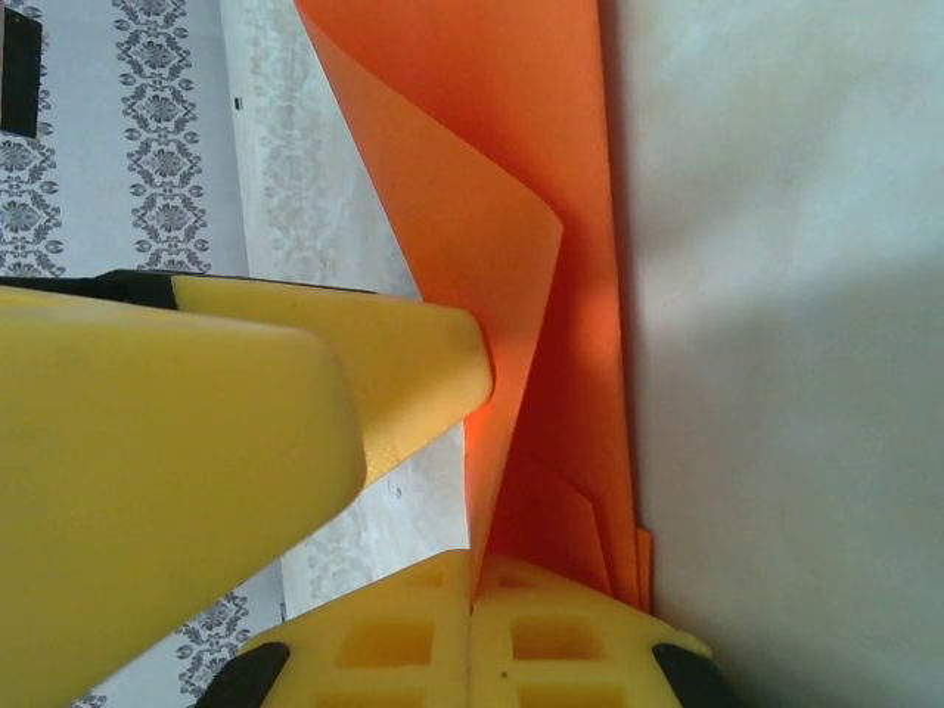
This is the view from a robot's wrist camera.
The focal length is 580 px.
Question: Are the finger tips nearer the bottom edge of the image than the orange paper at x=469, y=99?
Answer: Yes.

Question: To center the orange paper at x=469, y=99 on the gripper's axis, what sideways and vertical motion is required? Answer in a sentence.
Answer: Move the gripper 0.1 centimetres left and 7.0 centimetres up.

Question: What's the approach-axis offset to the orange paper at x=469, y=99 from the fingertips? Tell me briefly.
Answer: Approx. 3.5 centimetres.

